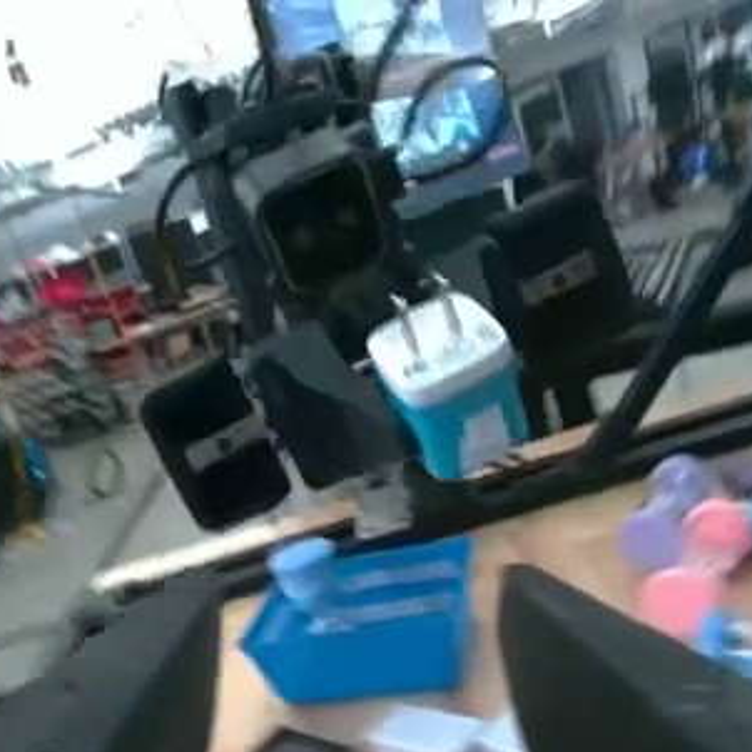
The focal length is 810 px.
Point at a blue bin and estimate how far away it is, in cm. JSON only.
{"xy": [379, 646], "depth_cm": 52.0}
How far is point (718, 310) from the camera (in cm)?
92.4
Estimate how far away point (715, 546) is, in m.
0.524
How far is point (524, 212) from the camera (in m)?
0.299
